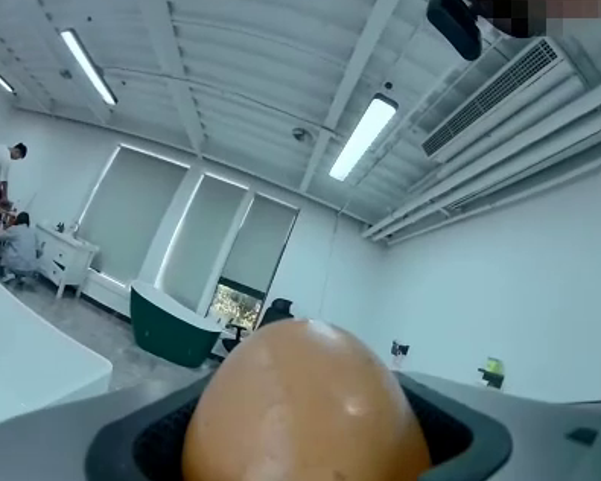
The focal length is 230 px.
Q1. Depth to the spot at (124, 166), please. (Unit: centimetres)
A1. about 322.8cm

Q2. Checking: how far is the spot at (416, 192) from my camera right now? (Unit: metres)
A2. about 2.432m

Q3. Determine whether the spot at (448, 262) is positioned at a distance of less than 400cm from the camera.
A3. yep

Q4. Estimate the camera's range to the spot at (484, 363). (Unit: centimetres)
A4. about 120.7cm

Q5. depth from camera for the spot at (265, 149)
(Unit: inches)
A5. about 117.4in

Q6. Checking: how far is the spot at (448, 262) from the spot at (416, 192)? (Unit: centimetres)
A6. about 86.7cm

